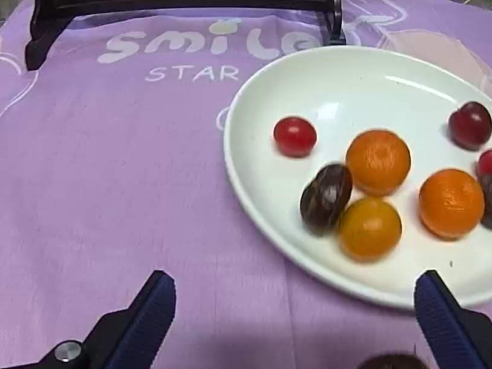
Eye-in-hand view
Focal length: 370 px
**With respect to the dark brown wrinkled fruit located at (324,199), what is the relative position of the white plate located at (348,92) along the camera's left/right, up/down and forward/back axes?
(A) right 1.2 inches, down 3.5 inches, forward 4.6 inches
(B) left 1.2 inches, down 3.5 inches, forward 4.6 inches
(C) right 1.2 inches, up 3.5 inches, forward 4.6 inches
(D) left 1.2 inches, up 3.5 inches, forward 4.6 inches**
C

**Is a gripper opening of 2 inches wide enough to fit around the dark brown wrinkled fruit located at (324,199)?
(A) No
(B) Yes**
B

